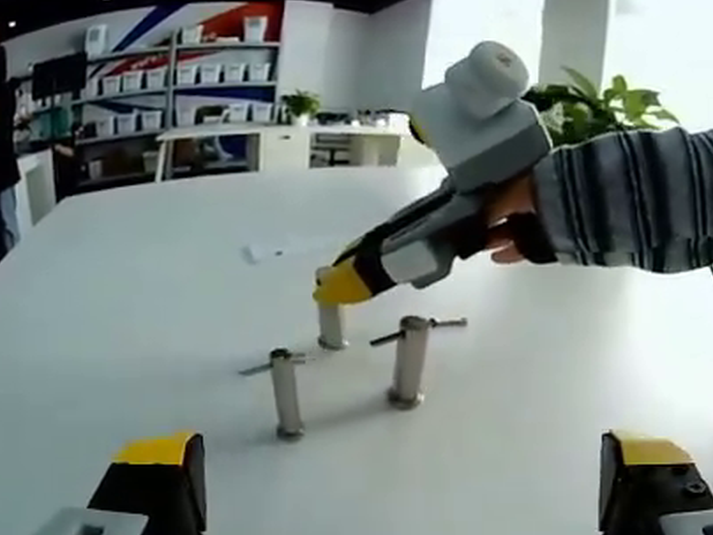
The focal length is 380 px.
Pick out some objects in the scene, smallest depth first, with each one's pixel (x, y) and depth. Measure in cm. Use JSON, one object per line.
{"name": "metal cylinder", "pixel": [290, 424], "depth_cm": 20.9}
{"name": "metal cylinder", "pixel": [406, 391], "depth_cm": 24.7}
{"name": "metal cylinder", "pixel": [330, 318], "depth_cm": 28.9}
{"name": "green potted plant", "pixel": [577, 112], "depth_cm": 72.2}
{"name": "white desk", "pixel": [270, 147], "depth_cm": 272.8}
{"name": "green potted plant", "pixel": [302, 106], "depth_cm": 310.0}
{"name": "white storage bin", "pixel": [154, 78], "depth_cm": 380.7}
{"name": "white storage bin", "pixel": [150, 120], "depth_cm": 399.2}
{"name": "white storage bin", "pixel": [186, 75], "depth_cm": 400.2}
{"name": "white storage bin", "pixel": [255, 29], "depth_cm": 422.3}
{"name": "white storage bin", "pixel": [233, 73], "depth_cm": 434.0}
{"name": "white storage bin", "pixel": [258, 73], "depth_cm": 452.6}

